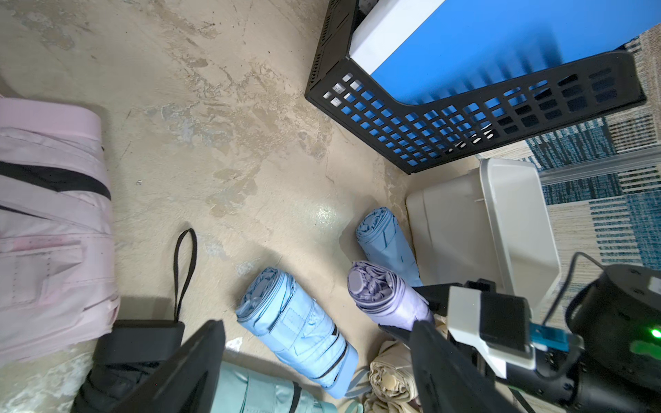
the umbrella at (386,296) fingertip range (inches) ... 5.5
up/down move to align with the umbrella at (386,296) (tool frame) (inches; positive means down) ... 3.3
